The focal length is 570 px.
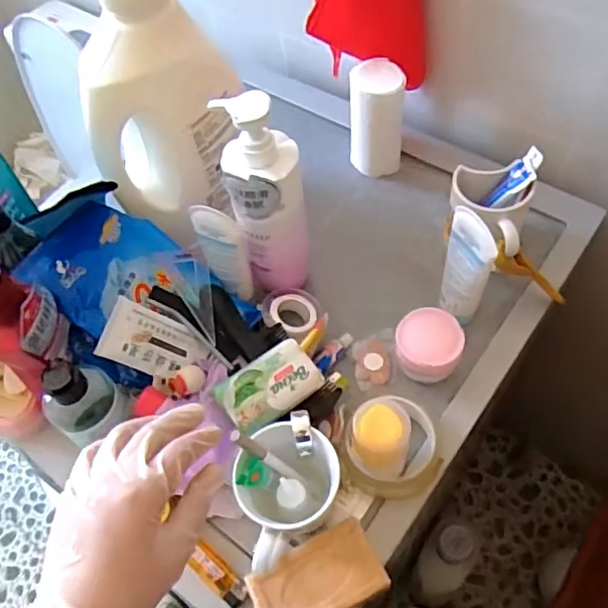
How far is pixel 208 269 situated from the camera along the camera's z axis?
1.931 feet

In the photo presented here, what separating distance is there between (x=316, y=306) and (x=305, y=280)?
0.138ft

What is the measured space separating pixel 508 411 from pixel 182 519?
3.445 feet

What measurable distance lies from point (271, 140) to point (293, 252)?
13.2cm

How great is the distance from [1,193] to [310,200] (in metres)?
0.340

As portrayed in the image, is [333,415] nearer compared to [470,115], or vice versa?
[333,415]

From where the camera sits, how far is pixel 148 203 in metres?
0.598

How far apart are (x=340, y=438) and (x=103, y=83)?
0.381 m

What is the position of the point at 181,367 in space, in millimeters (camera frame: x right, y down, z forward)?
(-112, 58, 525)

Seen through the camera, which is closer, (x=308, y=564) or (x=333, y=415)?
(x=308, y=564)

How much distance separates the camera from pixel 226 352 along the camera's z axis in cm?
53.9

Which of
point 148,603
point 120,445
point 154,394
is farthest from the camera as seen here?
point 154,394

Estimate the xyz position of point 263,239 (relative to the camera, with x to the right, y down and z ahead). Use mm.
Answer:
(-39, -63, 555)

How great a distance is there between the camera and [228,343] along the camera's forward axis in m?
0.545

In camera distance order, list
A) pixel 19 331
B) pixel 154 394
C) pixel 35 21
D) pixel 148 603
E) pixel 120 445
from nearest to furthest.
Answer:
pixel 148 603
pixel 120 445
pixel 19 331
pixel 154 394
pixel 35 21

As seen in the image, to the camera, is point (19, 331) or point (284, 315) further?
point (284, 315)

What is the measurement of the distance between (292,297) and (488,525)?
35.31 inches

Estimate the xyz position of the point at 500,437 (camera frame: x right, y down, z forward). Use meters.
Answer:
(0.435, 0.295, 1.270)

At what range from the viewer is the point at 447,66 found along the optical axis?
732 millimetres

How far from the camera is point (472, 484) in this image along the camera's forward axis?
125.4cm

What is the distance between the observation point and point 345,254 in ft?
2.188

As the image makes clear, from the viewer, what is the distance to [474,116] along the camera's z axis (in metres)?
0.758

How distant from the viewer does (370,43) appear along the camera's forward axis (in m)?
0.642
